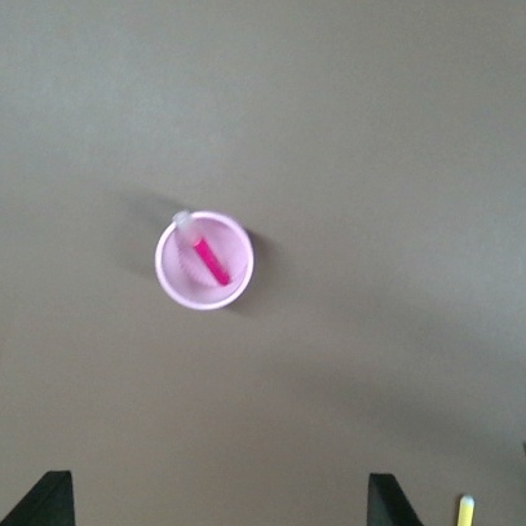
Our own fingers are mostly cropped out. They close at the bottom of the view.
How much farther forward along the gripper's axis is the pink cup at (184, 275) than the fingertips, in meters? About 0.373m along the axis.
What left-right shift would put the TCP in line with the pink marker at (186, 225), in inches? It's 1.9in left.
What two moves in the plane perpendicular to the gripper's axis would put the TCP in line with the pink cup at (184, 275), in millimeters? You'd move 62mm left and 70mm up.
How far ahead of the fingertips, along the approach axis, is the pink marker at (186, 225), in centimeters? About 29.0cm, forward only.
